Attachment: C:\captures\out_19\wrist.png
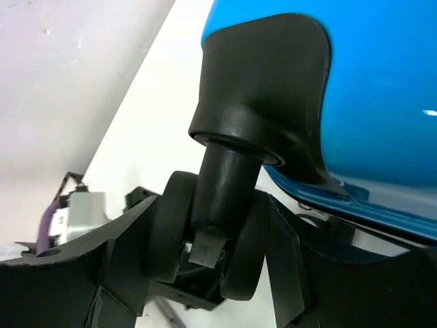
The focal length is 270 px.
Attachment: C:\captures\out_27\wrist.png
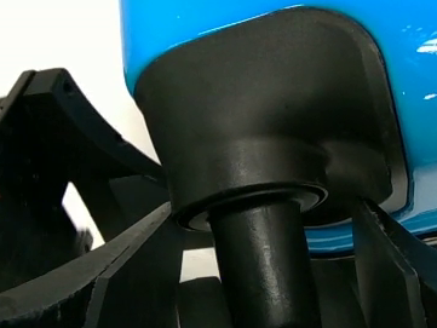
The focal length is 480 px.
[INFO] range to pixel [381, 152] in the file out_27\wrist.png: 12.4 cm
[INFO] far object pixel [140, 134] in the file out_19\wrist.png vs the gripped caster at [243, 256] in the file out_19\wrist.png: pixel [140, 134] in the file out_19\wrist.png
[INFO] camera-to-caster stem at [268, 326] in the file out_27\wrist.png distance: 11.3 cm
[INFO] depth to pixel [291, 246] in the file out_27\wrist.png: 11.7 cm
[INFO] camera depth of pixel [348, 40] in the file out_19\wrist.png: 7.3 cm
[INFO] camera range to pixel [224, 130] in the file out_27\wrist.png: 11.8 cm
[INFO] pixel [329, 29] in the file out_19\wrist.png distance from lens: 7.6 cm
